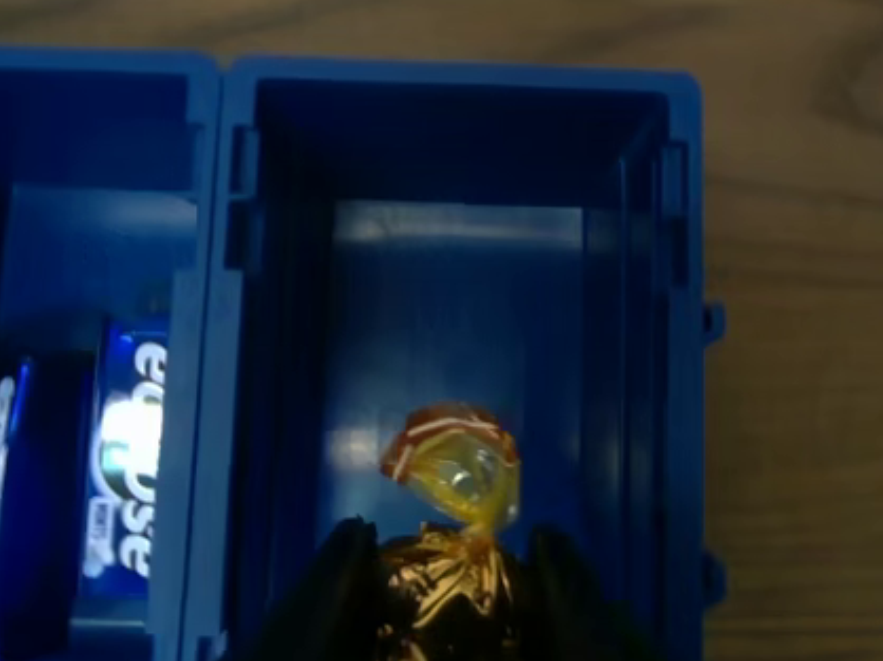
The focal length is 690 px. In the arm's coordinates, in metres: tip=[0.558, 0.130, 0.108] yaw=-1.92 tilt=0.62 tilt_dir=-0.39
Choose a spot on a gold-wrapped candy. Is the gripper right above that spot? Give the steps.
Gold-wrapped candy: at (448, 634)
Where the gripper would land: (463, 523)
Gap right in the image ~ -0.002 m
Gap up in the image ~ -0.008 m
Image right, in the arm's axes = (cos(yaw), sin(yaw)) = (cos(-1.92), sin(-1.92)) = (-0.342, -0.940)
Image up, in the arm's axes = (-sin(yaw), cos(yaw)) = (0.940, -0.342)
Move = gap right * image right + gap up * image up = -0.002 * (-0.342, -0.940) + (-0.008) * (0.940, -0.342) = (-0.007, 0.005) m
Goal = tip + move = (0.558, 0.130) + (-0.007, 0.005) = (0.551, 0.135) m
Distance to move = sqrt((-0.007)**2 + 0.005**2) = 0.009 m
Lined up (within 0.02 m)? 0.009 < 0.02, so yes
